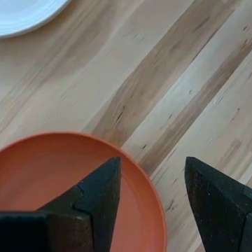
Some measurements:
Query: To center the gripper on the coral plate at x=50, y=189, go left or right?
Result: Left
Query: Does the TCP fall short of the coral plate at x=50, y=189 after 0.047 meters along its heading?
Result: Yes
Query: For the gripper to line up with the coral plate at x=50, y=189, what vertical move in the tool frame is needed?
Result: Down by 0.085 meters
